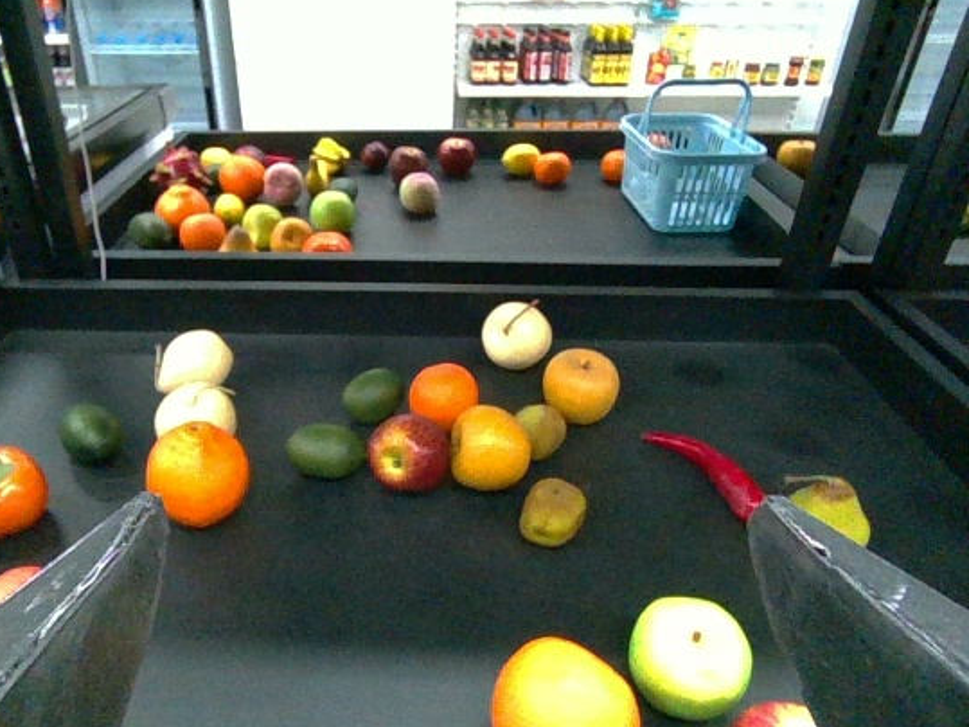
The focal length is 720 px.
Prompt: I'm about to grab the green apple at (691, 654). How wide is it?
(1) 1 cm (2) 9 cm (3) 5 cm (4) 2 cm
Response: (2) 9 cm

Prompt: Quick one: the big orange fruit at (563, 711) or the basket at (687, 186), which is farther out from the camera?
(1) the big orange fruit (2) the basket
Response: (2) the basket

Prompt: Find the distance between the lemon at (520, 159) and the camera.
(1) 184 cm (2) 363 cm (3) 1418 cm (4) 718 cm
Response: (1) 184 cm

